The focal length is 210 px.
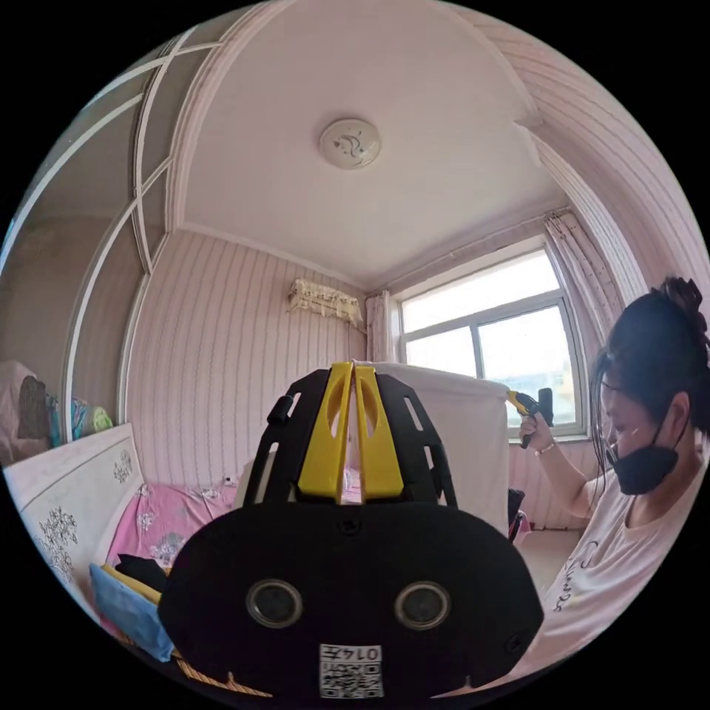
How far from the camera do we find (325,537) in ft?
0.140

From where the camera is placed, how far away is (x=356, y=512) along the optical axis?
0.050 meters

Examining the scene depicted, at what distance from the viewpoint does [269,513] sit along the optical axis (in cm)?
4.7

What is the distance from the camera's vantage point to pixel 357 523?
0.154ft

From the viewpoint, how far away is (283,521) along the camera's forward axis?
0.149 feet

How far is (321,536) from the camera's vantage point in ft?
0.141

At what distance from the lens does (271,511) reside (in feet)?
0.156

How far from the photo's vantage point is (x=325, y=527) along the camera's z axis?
1.77 inches
